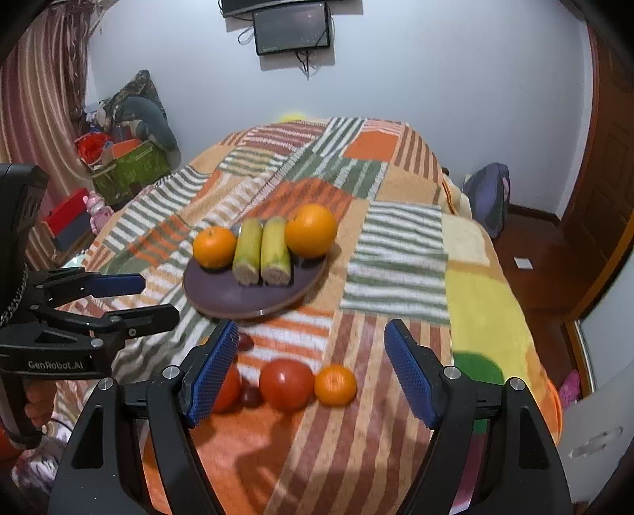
**Question:** For this image, is the camera closer to pixel 367,453 or not, when compared with pixel 179,225? Format: JSON
**Answer:** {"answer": true}

**Question:** Compute the norm of the vector from pixel 236,233 to pixel 474,308. Use meters. Format: JSON
**Answer:** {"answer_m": 0.352}

**Question:** How far away from the viewer does pixel 236,233 sit? Use meters. Format: JSON
**Answer:** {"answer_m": 0.361}

**Question:** I'm trying to tell which is farther from the camera, pixel 358,302 or pixel 460,111. Format: JSON
**Answer:** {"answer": "pixel 460,111"}

